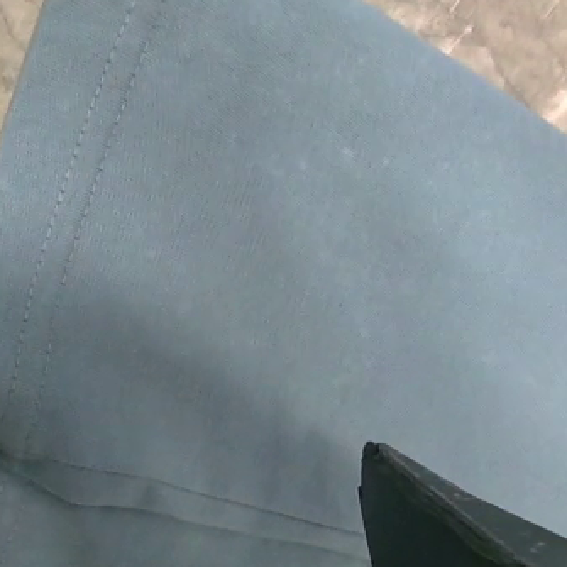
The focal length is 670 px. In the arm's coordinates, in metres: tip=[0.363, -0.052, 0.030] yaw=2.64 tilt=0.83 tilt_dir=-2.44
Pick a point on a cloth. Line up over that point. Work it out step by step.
Cloth: pixel (275, 242)
Spot straight below the gripper: (151, 438)
Offset right in the picture ~ 0.033 m
Offset up in the picture ~ 0.049 m
Picture right, in the arm's axes = (cos(yaw), sin(yaw)) = (cos(2.64), sin(2.64)) = (-0.877, 0.481)
Picture up, in the arm's axes = (-sin(yaw), cos(yaw)) = (-0.481, -0.877)
Move = offset right * picture right + offset up * picture up = 0.033 * (-0.877, 0.481) + 0.049 * (-0.481, -0.877) = (-0.053, -0.027) m
Goal = tip + move = (0.363, -0.052) + (-0.053, -0.027) = (0.310, -0.079) m
Distance to move = sqrt((-0.053)**2 + (-0.027)**2) = 0.059 m
Lined up before the move (within 0.02 m)? 0.059 >= 0.02, so no
